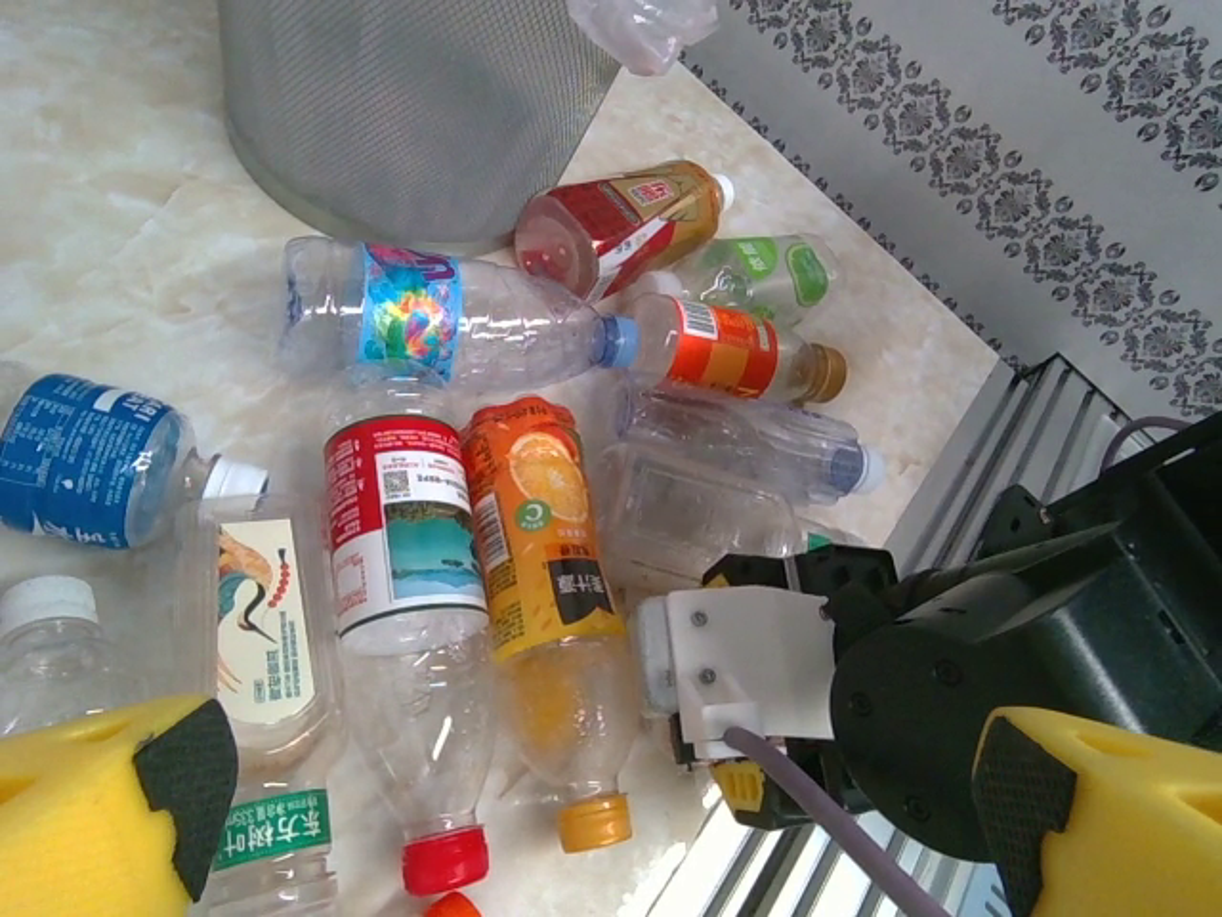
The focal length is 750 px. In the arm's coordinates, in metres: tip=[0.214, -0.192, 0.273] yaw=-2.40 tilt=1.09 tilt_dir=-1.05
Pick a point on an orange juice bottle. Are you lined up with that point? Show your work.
Orange juice bottle: pixel (562, 654)
Spot straight below the gripper: (348, 890)
Error right in the image ≈ 0.065 m
Error up in the image ≈ 0.087 m
Image right, in the arm's axes = (cos(yaw), sin(yaw)) = (cos(-2.40), sin(-2.40)) = (-0.737, -0.675)
Image up, in the arm's axes = (-sin(yaw), cos(yaw)) = (0.675, -0.737)
Move = error right * image right + error up * image up = 0.065 * (-0.737, -0.675) + 0.087 * (0.675, -0.737) = (0.011, -0.108) m
New position = tip + move = (0.214, -0.192) + (0.011, -0.108) = (0.225, -0.300) m
Distance to move = sqrt(0.011^2 + (-0.108)^2) = 0.109 m
Lined up (within 0.02 m)? 0.109 >= 0.02, so no
